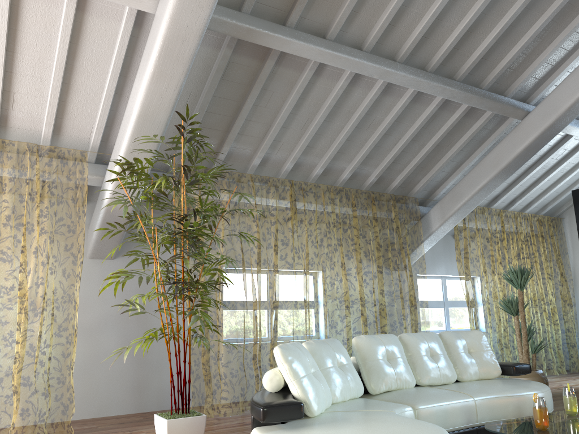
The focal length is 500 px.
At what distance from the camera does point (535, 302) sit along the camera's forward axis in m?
18.8

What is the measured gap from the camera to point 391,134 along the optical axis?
5.97 meters

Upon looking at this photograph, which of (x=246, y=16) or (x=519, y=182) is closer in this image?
(x=246, y=16)

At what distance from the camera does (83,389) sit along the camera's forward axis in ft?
17.0

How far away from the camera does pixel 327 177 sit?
20.7 ft

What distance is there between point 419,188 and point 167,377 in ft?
13.4

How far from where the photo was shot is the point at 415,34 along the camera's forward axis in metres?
4.79

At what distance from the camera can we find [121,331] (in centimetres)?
548

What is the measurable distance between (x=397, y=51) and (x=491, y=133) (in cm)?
221

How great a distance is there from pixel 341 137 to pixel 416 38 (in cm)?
135

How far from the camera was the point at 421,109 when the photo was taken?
18.9 feet

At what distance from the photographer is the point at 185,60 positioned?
377 centimetres

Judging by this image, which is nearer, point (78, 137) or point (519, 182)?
point (78, 137)

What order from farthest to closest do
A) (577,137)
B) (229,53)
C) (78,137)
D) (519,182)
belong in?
(519,182) > (577,137) > (78,137) > (229,53)

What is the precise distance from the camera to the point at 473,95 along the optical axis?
5.40m

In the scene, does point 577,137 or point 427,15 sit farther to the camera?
point 577,137

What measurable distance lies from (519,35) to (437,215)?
256cm

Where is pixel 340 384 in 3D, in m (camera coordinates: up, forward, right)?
(-1.11, 3.32, 0.33)

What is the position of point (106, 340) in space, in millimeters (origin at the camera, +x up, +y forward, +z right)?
(-1326, 5381, -1963)

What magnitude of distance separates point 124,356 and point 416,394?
2.03 meters

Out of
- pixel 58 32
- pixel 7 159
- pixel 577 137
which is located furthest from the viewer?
pixel 7 159

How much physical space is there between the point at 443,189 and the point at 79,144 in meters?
4.80

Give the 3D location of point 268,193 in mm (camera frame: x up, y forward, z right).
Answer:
(518, 11073, -456)
